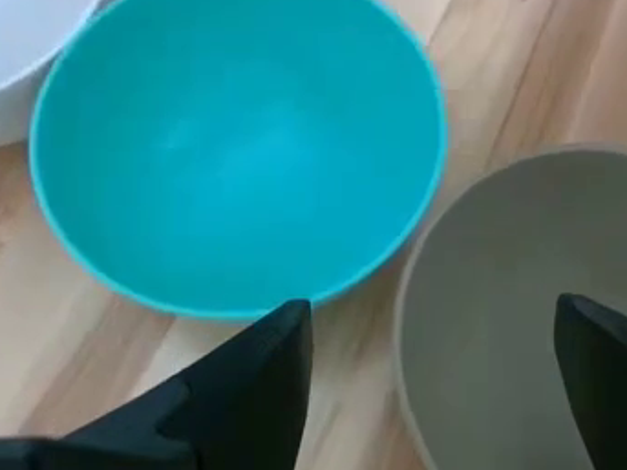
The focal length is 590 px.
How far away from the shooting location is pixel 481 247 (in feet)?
0.768

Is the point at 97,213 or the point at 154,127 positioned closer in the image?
the point at 97,213

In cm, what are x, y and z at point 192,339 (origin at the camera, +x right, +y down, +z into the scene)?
(-5.2, 4.6, 26.9)

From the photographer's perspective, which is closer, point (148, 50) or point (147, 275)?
point (147, 275)

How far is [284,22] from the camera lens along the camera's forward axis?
26.0 cm

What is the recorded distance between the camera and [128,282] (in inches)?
8.29

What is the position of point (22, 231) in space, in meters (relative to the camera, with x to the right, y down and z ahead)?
(-0.134, -0.002, 0.290)

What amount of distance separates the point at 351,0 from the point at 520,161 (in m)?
0.097

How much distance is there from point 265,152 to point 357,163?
0.152 ft

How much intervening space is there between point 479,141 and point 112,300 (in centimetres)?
19.3

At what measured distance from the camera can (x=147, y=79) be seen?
259mm

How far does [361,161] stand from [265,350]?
191 millimetres

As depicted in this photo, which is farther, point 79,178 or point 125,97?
point 125,97

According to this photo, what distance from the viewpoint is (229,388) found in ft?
0.236

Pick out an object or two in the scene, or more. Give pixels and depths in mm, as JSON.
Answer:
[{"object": "grey-taupe bowl", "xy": [509, 306], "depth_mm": 262}]

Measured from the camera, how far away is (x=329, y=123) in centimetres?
27.7

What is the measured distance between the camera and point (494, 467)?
21.1 cm

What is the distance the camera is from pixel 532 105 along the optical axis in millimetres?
304
